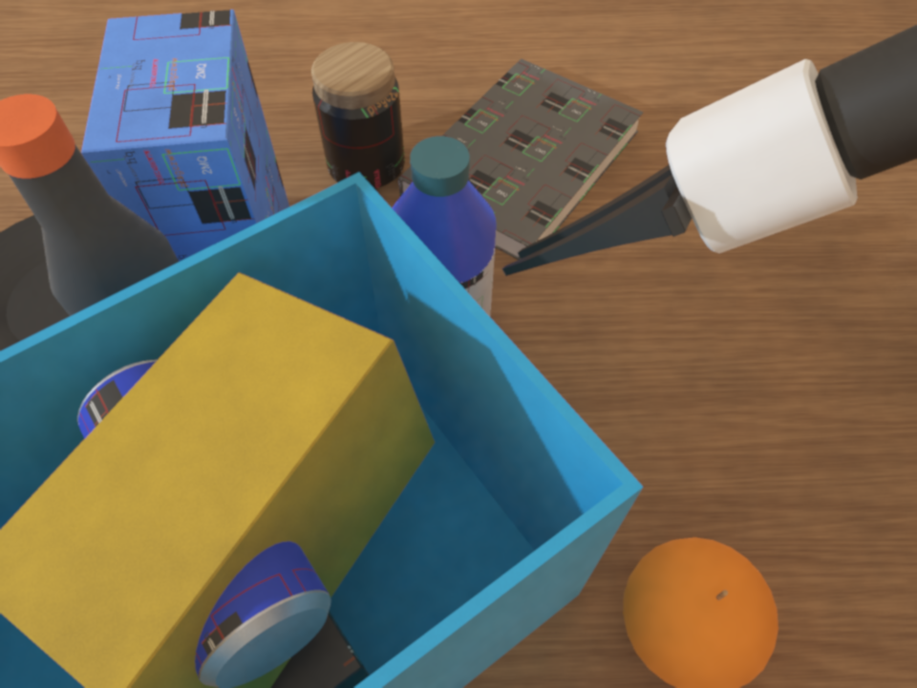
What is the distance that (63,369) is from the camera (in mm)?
324

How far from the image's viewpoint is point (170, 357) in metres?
0.308

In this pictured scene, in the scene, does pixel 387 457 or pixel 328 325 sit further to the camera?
pixel 387 457

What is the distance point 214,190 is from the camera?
15.24 inches

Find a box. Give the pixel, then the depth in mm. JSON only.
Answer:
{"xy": [182, 128], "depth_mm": 363}

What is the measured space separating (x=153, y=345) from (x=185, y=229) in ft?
0.294

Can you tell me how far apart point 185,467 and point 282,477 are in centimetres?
4.0

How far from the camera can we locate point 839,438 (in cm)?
46.8

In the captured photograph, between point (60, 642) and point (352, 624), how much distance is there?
0.609 ft

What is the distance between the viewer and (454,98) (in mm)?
639

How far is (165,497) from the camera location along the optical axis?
10.61 inches

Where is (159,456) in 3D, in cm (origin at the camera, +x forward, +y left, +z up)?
(28.0, 11.5, -4.3)

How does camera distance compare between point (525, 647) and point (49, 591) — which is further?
point (525, 647)

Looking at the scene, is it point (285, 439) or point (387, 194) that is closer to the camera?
point (285, 439)

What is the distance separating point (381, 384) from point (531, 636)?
193 millimetres

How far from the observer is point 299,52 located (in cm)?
67.3

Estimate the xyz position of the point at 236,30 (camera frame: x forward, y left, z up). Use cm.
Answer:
(41.6, 12.7, 17.9)

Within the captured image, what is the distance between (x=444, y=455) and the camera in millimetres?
458
